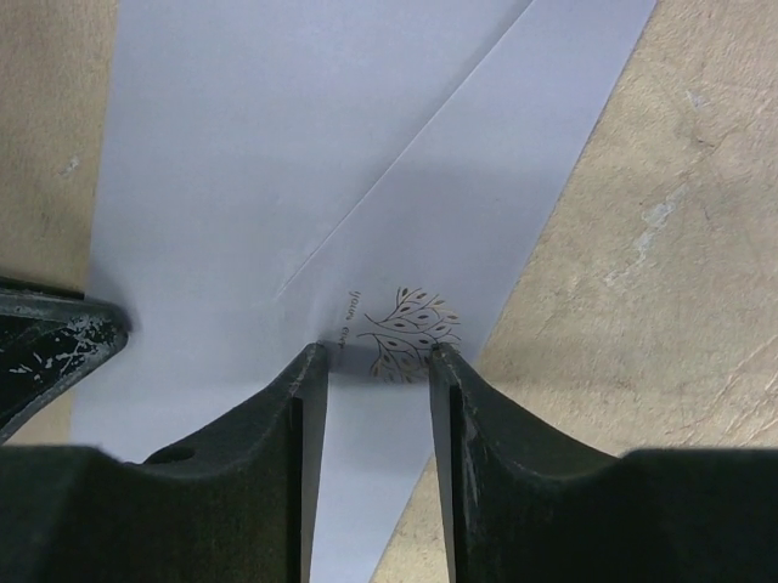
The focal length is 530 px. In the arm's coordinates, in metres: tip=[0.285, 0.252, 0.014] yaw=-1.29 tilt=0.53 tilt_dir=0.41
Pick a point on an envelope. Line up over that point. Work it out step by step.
Envelope: pixel (343, 142)
Going straight down, the gripper lands at: (379, 379)
Error right in the image ≈ -0.008 m
Error up in the image ≈ 0.068 m
Image right, in the arm's axes = (cos(yaw), sin(yaw)) = (cos(-1.29), sin(-1.29)) = (0.277, -0.961)
Image up, in the arm's axes = (-sin(yaw), cos(yaw)) = (0.961, 0.277)
Move = error right × image right + error up × image up = -0.008 × (0.277, -0.961) + 0.068 × (0.961, 0.277) = (0.063, 0.027) m
Target = tip + move = (0.285, 0.252) + (0.063, 0.027) = (0.348, 0.279) m
Length of the move = √(0.063² + 0.027²) = 0.069 m
Lined up before moving (within 0.02 m)? 0.069 ≥ 0.02, so no
